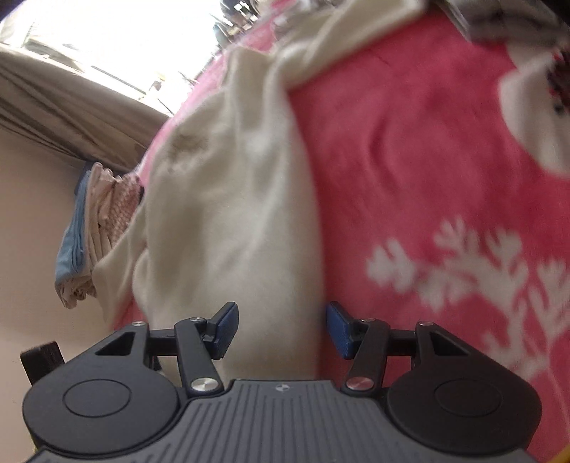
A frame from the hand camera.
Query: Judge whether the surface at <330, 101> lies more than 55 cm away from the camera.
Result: No.
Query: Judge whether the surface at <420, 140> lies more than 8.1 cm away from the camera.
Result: Yes.
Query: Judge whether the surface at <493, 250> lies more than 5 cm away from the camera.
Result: Yes.
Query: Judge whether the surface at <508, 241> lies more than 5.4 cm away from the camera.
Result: Yes.
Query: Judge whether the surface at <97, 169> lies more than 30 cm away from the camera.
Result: Yes.
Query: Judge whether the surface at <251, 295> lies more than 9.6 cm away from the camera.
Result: Yes.
